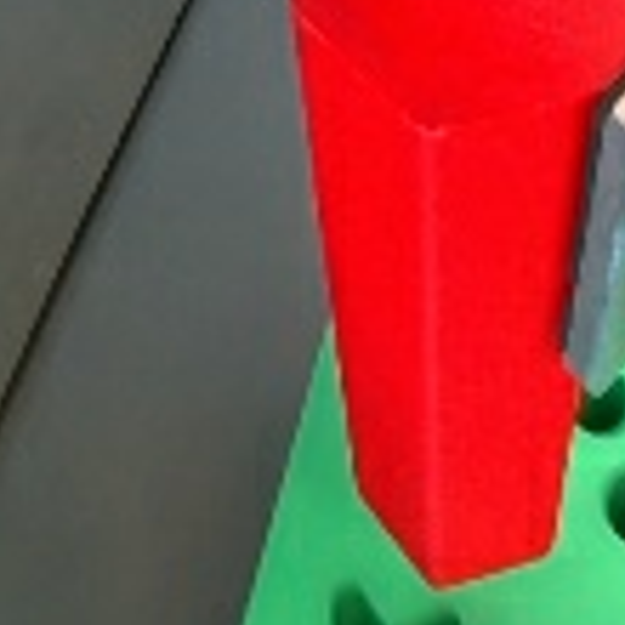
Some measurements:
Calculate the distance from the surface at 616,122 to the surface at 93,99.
0.353 metres

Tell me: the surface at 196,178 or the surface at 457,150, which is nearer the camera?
The surface at 457,150

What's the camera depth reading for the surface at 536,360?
0.138 metres

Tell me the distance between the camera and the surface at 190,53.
0.463 metres

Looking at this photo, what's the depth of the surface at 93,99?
0.426 metres

